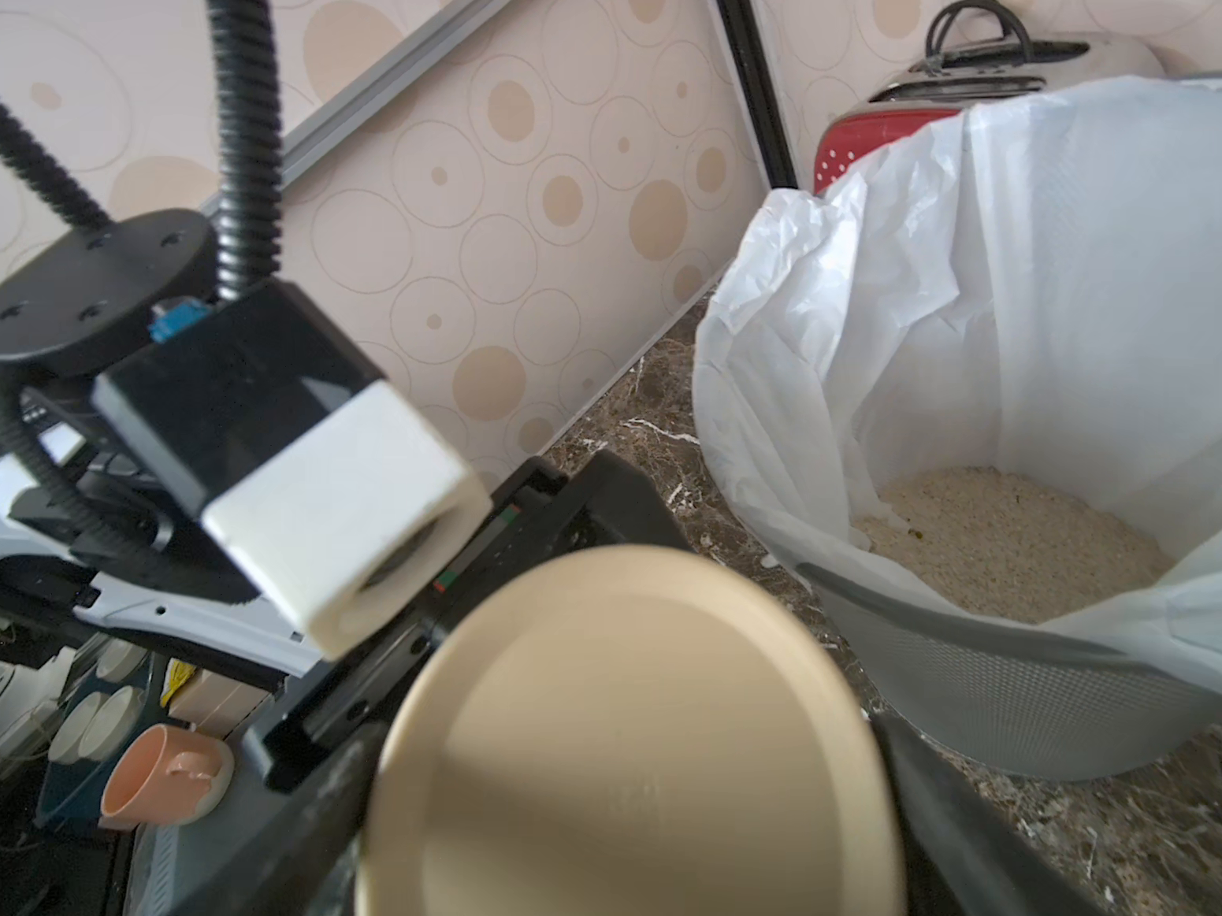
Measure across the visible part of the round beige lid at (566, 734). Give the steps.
Real size ≈ 8.3 cm
Opposite edges: (389, 734), (872, 734)
Size in pixels = 872 - 389 = 483 px
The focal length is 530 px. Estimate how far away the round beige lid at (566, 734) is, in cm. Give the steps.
Depth = focal length × real size / size in pixels = 530 × 8.3 / 483 = 9.1 cm
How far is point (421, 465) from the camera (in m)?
0.076
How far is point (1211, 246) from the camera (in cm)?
24.0
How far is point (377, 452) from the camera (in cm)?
7.5
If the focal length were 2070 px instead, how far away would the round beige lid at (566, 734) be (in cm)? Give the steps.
Depth = focal length × real size / size in pixels = 2070 × 8.3 / 483 = 35.6 cm
